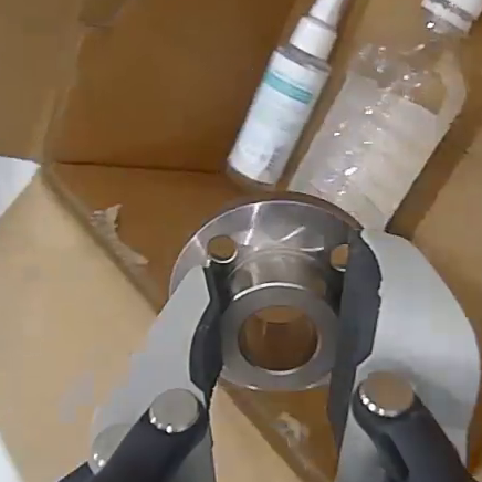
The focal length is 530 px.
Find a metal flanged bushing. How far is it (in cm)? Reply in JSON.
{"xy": [279, 281], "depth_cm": 11.9}
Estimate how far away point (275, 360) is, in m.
0.128
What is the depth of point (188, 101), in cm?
37.1
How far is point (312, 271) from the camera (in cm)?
12.3
